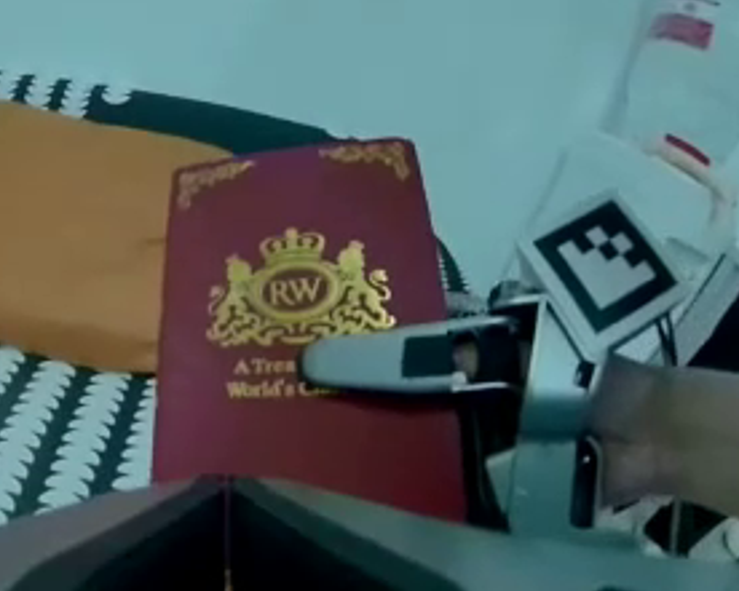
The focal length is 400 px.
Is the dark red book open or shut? It is shut.
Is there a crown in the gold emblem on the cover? Yes, at the top of the emblem.
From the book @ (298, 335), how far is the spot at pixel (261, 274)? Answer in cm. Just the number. 4.0
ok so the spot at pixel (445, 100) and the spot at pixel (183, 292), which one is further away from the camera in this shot spot at pixel (445, 100)
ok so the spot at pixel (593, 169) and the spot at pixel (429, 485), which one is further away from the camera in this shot spot at pixel (593, 169)
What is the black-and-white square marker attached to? It is attached to the metal and plastic gripper device on the right.
